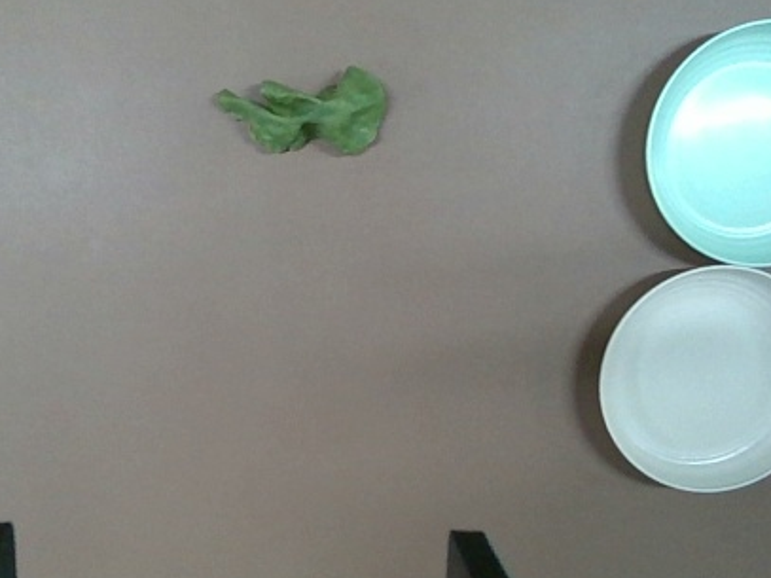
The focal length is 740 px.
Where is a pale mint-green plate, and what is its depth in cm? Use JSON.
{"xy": [762, 133], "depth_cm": 60.7}
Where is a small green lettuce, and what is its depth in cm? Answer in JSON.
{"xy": [345, 114], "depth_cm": 58.3}
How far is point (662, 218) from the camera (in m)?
0.62
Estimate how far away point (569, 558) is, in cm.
66.4
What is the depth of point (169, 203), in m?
0.62
